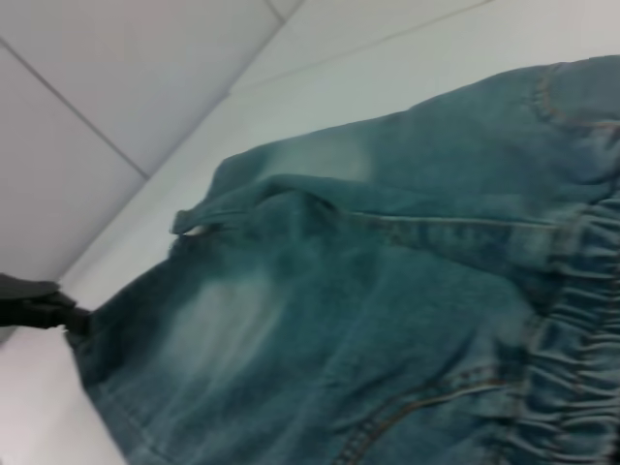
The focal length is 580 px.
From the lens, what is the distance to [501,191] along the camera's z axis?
0.338 metres

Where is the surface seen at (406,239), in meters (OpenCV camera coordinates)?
(0.056, 0.004, 0.363)

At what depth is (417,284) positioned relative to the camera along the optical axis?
1.090ft

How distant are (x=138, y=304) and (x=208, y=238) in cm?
9.1

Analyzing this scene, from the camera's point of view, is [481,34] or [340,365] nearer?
[340,365]

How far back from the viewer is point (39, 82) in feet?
2.784

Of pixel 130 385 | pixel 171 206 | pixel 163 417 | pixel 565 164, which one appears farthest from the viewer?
pixel 171 206

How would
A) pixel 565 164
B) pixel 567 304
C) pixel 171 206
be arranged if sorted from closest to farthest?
pixel 567 304 < pixel 565 164 < pixel 171 206

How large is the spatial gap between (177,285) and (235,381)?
0.197m

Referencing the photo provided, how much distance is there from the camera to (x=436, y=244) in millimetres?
340

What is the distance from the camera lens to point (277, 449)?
0.314m

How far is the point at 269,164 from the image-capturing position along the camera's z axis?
0.602 m

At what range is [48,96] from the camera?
2.812 feet

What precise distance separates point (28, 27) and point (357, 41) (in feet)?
1.545

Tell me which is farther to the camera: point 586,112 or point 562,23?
point 562,23

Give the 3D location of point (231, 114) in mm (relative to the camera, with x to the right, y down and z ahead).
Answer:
(-128, -180, 890)

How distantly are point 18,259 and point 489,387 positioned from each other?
77.7cm

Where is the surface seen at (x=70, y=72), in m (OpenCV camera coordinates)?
(-0.361, -0.238, 0.872)

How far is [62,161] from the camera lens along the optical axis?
875 mm

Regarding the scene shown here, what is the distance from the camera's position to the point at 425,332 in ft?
0.992

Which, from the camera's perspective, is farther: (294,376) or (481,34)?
(481,34)

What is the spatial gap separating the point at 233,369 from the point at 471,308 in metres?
0.178

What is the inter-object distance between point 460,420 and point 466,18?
431mm
